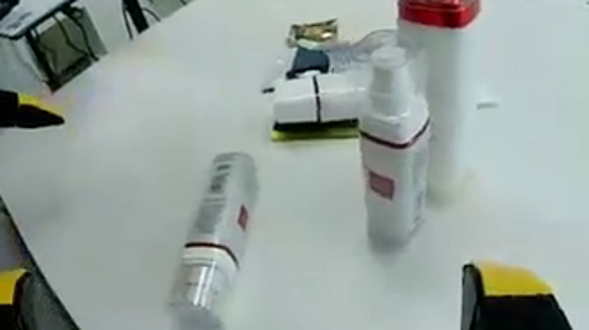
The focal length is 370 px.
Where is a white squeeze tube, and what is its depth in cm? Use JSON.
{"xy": [210, 258], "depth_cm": 19.9}
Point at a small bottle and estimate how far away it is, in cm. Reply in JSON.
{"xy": [394, 118], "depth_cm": 14.9}
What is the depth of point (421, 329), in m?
0.15
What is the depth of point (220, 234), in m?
0.21
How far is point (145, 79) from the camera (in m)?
0.50
